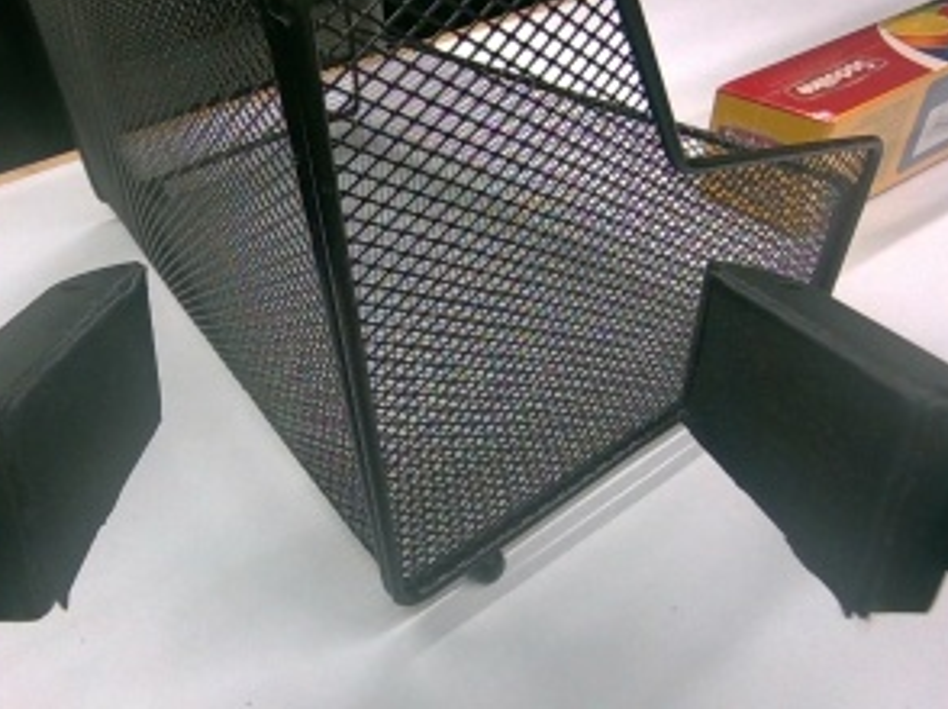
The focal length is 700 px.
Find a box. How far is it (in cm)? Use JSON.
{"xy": [939, 72], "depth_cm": 28.4}
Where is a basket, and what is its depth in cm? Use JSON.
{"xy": [420, 201], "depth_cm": 12.0}
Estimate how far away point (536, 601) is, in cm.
18.4
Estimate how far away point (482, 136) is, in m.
0.119
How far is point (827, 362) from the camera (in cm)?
7.6
